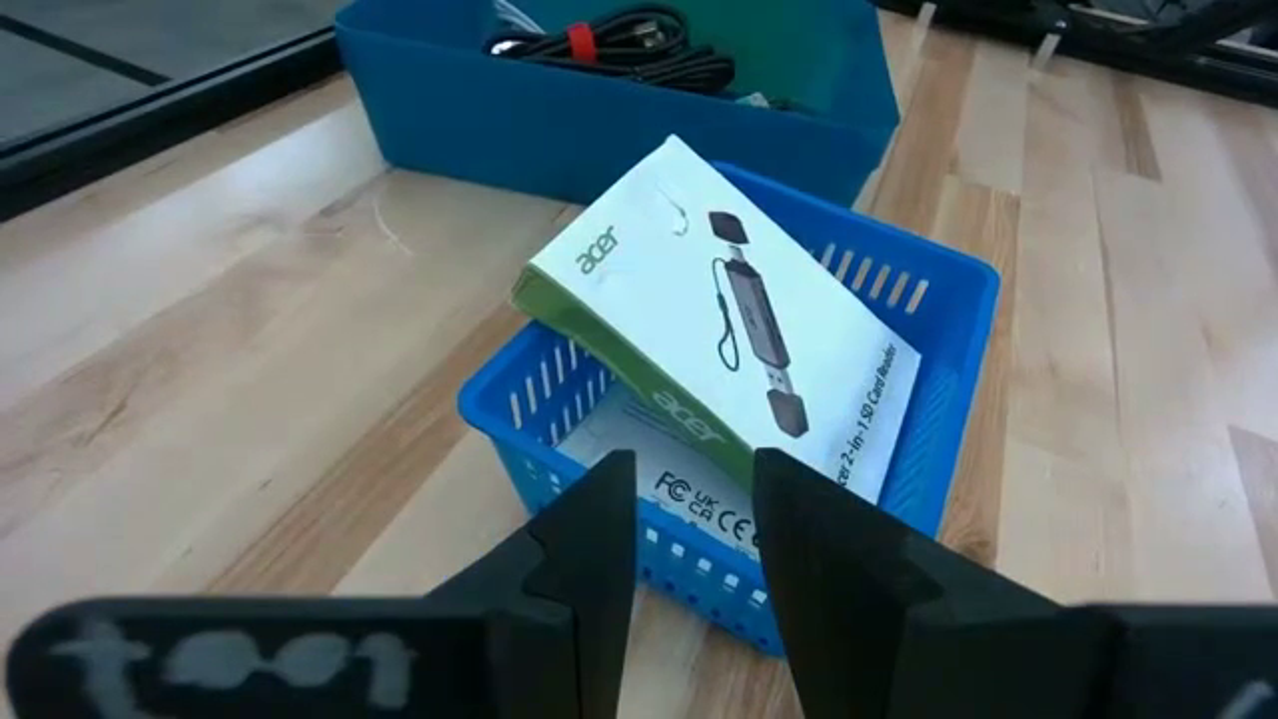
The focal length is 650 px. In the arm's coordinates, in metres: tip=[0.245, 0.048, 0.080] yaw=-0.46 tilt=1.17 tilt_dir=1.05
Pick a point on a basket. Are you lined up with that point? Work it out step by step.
Basket: at (925, 286)
Where the gripper would land if lowered vertically: (634, 683)
Offset right in the image ≈ 0.096 m
Offset up in the image ≈ 0.121 m
Image right, in the arm's axes = (cos(yaw), sin(yaw)) = (cos(-0.46), sin(-0.46)) = (0.896, -0.444)
Image up, in the arm's axes = (-sin(yaw), cos(yaw)) = (0.444, 0.896)
Move = offset right * image right + offset up * image up = 0.096 * (0.896, -0.444) + 0.121 * (0.444, 0.896) = (0.140, 0.066) m
Goal = tip + move = (0.245, 0.048) + (0.140, 0.066) = (0.385, 0.114) m
Distance to move = sqrt(0.140^2 + 0.066^2) = 0.155 m
Lined up (within 0.02 m)? 0.155 >= 0.02, so no
